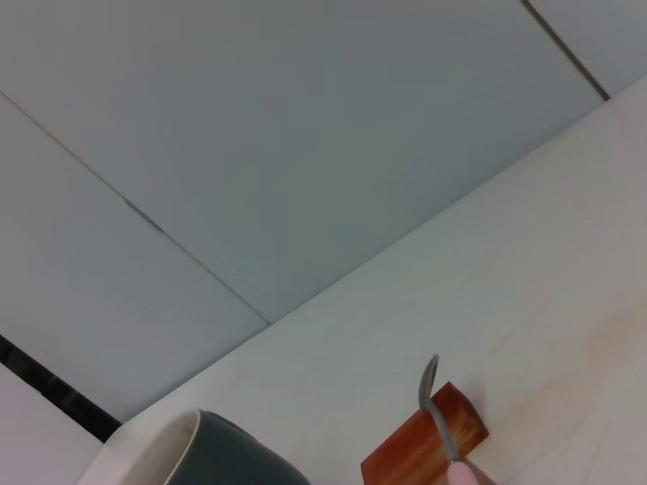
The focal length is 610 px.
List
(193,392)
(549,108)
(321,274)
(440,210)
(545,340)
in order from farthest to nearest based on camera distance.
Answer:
(193,392) > (321,274) > (440,210) > (549,108) > (545,340)

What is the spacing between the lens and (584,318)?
0.915 ft

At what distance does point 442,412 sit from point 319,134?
0.294 m

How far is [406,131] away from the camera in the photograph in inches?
19.21

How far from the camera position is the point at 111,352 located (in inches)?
32.22

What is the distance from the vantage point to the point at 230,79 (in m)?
0.508

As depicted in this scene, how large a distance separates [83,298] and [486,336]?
58.4cm

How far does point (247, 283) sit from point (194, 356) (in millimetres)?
168

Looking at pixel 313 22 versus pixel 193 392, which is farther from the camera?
pixel 193 392

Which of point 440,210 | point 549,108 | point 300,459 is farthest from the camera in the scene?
point 440,210

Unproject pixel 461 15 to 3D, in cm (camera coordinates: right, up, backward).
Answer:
(9.0, 15.7, -42.4)

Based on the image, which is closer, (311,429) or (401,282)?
(311,429)

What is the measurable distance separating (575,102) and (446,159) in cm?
10.3

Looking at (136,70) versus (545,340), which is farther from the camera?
(136,70)

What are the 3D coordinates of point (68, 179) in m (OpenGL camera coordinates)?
(-0.272, 0.067, -0.642)

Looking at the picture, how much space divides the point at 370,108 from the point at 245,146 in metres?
0.124

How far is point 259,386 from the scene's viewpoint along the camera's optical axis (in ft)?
1.823

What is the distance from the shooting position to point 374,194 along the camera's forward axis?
1.747 feet

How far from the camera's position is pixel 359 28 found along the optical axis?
17.76 inches

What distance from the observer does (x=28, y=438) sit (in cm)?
84.6

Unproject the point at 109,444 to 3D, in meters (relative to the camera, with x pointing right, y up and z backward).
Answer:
(-0.312, -0.284, -0.876)

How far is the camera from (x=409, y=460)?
274mm

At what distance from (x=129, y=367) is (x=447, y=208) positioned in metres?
0.517
